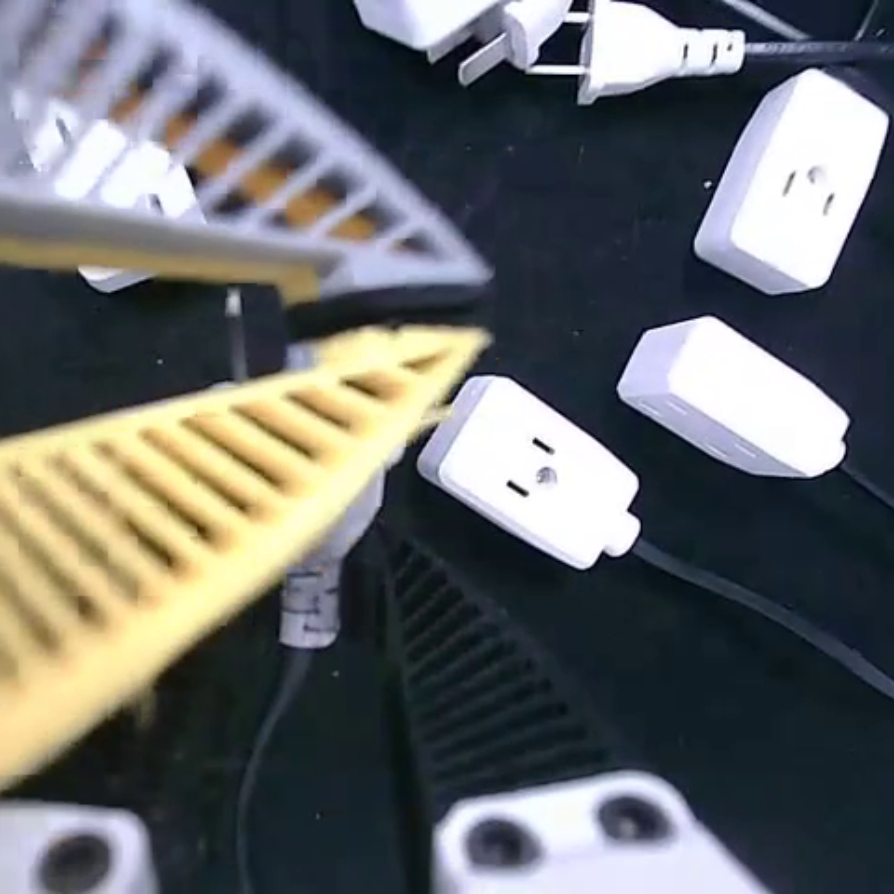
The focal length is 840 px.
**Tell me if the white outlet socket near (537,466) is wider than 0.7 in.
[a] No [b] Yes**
[b]

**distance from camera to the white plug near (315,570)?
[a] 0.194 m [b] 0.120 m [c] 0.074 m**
[b]

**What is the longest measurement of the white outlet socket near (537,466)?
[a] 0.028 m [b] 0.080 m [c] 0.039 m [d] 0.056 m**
[d]

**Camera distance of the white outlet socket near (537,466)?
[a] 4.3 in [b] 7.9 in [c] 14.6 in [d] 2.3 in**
[b]

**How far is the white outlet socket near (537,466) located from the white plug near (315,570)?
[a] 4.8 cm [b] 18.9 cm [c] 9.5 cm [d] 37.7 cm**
[c]

